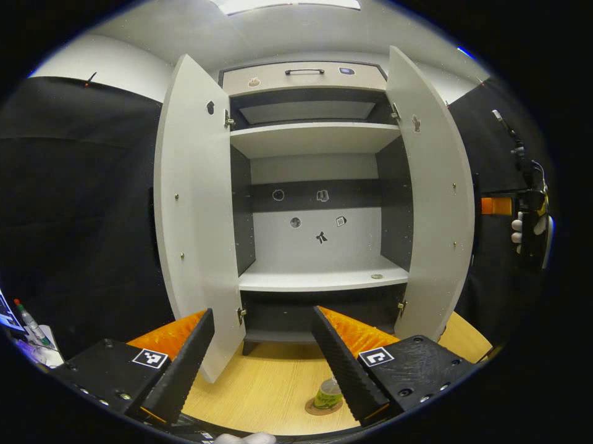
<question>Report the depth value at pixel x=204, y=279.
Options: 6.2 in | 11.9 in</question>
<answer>11.9 in</answer>
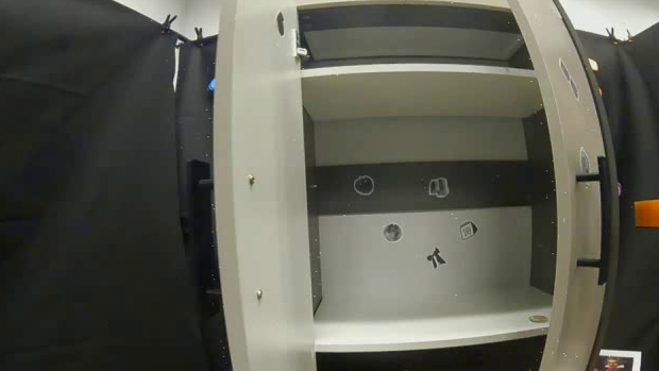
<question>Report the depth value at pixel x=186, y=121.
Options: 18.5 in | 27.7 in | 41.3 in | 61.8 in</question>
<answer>41.3 in</answer>
